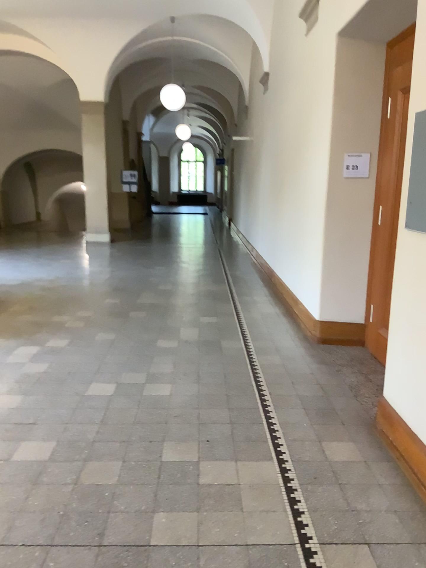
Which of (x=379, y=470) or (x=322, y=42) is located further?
(x=322, y=42)

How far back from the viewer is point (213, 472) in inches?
94.3

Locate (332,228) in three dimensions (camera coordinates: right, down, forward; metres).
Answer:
(1.10, -0.45, 4.28)

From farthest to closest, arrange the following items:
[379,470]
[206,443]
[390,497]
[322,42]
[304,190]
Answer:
1. [304,190]
2. [322,42]
3. [206,443]
4. [379,470]
5. [390,497]

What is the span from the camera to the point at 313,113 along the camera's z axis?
177 inches

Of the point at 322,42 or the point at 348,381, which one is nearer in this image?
the point at 348,381

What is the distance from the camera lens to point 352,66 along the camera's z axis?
400 centimetres

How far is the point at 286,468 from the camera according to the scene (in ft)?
8.00

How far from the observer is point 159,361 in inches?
151

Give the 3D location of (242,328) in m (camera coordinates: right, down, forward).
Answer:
(0.29, 0.50, 4.65)

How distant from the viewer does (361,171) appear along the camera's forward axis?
415 centimetres

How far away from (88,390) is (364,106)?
3225 mm

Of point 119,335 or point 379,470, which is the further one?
point 119,335

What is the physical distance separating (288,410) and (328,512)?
97 centimetres

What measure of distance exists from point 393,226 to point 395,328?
1.36 m

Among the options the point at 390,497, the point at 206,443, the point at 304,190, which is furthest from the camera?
the point at 304,190

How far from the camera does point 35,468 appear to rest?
7.88 ft

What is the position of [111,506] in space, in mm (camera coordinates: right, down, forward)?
(-458, 1033, 2135)

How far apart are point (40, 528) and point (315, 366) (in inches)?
95.6

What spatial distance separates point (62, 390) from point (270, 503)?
1750 millimetres

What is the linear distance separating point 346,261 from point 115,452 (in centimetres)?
272

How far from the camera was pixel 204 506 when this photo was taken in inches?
84.3

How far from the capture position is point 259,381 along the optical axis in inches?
138
